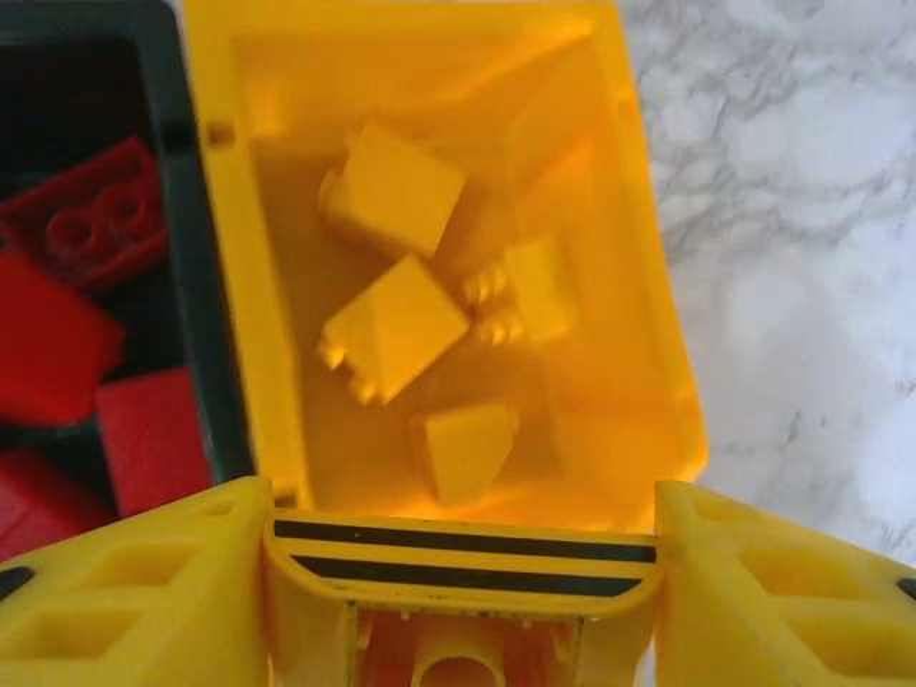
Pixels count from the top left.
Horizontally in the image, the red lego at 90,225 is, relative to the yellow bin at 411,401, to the left.
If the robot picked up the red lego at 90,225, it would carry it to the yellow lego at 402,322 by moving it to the right in the frame.
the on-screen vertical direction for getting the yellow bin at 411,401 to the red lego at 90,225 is up
